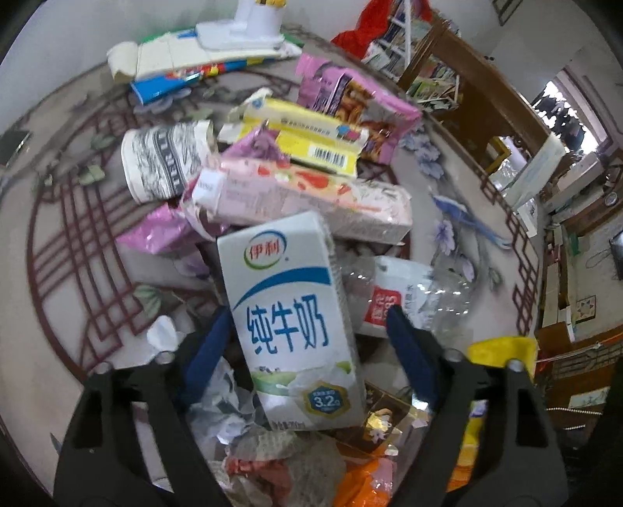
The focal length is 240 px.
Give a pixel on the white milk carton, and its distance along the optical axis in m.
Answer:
(290, 312), 0.102 m

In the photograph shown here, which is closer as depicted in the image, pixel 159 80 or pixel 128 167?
pixel 128 167

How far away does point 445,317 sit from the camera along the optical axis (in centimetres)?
14.4

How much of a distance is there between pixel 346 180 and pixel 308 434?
19.2 cm

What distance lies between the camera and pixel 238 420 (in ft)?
0.296

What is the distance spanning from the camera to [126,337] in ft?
0.419

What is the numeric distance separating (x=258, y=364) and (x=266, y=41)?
0.432m

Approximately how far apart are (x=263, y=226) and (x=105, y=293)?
0.147 meters

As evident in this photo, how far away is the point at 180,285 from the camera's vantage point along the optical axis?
6.19 inches

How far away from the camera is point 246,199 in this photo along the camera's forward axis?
0.390 ft

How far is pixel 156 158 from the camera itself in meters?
0.155

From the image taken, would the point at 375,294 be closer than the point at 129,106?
Yes

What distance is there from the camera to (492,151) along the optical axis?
50.35 inches

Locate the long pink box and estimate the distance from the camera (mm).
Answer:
[304,195], 138 mm

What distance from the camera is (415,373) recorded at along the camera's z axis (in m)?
0.074

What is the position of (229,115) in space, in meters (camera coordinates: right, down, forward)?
(-0.075, -0.122, 0.195)

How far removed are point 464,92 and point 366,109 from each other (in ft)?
1.220

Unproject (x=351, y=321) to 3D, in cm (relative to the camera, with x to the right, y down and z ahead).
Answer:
(2.5, 4.6, 13.8)

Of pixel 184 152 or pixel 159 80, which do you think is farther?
pixel 159 80
